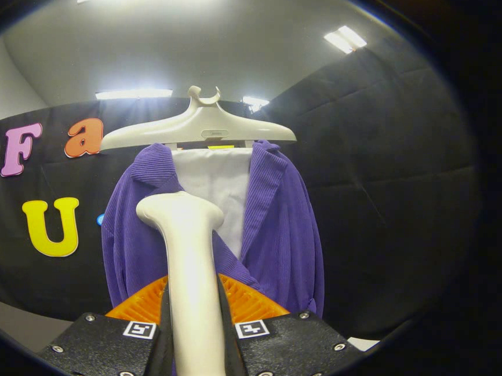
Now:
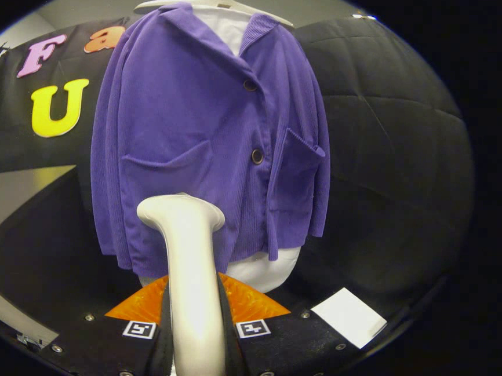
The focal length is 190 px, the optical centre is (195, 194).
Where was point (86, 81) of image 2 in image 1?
[76, 201]
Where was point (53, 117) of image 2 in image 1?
[51, 237]
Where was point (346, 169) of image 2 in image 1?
[345, 260]
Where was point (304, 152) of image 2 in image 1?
hidden
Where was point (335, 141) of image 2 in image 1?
[332, 236]
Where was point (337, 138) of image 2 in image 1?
[333, 233]
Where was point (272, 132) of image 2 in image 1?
hidden
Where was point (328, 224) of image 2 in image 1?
[334, 305]
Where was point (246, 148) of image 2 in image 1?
hidden
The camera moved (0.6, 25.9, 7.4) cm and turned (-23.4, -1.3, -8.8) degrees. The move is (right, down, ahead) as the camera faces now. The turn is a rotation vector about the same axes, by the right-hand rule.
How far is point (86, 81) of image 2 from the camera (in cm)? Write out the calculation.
Match in image 1: (76, 201)
Lens distortion: too large to triangulate
Depth ≈ 63.4 cm
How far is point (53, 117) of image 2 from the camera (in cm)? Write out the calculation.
Match in image 1: (51, 237)
Lens distortion: too large to triangulate
Depth ≈ 63.6 cm
